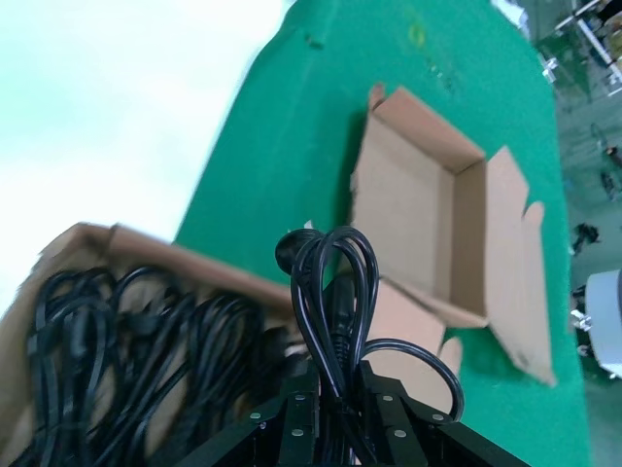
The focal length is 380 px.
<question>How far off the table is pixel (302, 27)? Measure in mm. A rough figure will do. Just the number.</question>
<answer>20</answer>
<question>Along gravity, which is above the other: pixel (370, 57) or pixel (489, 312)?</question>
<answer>pixel (489, 312)</answer>
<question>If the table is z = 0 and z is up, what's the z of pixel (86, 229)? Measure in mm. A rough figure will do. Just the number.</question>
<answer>38</answer>
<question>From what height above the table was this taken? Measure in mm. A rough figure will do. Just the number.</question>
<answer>323</answer>
